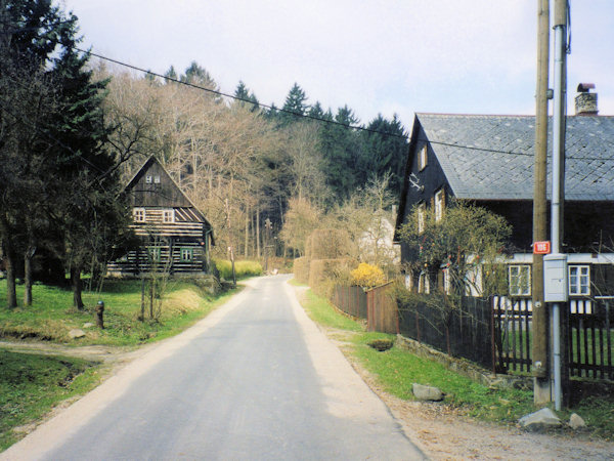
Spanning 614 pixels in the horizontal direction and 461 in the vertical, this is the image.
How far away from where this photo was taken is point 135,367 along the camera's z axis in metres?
11.3

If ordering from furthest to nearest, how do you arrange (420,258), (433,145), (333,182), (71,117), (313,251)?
(333,182)
(313,251)
(71,117)
(433,145)
(420,258)

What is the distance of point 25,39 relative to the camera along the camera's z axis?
74.7ft

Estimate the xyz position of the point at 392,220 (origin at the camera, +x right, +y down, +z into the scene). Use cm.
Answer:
(804, -91, 4734)

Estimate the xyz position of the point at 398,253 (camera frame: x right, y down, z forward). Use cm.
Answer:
(632, 159, 3475)

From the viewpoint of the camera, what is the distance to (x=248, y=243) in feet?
231

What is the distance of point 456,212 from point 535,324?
5672 millimetres

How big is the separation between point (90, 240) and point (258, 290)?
23.5 metres

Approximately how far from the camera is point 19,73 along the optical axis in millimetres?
18891

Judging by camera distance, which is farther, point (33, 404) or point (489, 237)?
point (489, 237)

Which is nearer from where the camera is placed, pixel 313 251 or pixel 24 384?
pixel 24 384

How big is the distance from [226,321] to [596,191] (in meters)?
15.2

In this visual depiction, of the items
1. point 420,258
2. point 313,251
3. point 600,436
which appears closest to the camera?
point 600,436

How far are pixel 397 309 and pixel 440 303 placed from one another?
14.2 ft

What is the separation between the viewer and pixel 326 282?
31.5m

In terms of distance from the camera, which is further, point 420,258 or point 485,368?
point 420,258

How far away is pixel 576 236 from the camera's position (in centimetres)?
1855

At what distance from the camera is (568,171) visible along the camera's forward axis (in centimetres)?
1930

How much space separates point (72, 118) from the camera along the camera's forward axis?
981 inches

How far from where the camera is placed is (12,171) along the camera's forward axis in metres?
16.4

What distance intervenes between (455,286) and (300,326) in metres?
8.66

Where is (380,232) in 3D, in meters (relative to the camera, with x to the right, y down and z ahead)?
(5.48, 0.11, 37.69)

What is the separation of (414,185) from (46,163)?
1681cm
